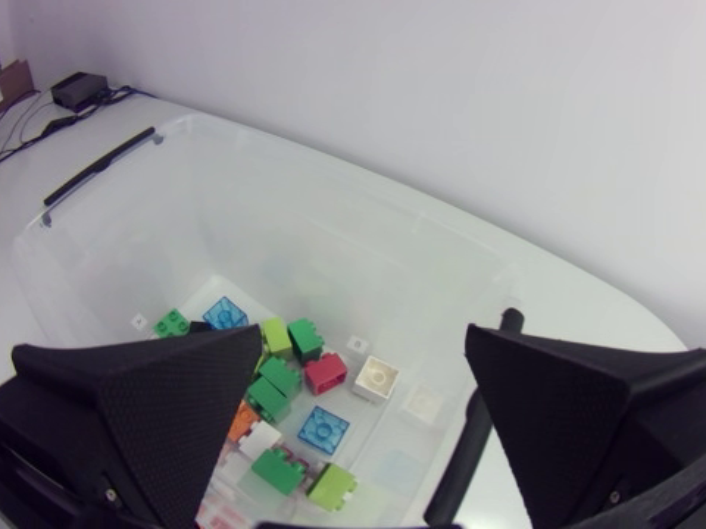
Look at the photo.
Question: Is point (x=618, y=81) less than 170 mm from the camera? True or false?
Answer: False

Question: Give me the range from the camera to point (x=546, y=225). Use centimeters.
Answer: 43.7 cm

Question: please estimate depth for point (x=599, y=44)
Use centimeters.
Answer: 23.5 cm

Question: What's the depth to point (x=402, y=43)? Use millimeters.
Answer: 355 mm

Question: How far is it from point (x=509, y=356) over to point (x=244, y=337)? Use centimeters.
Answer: 7.3 cm

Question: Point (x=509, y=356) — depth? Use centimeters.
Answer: 7.7 cm

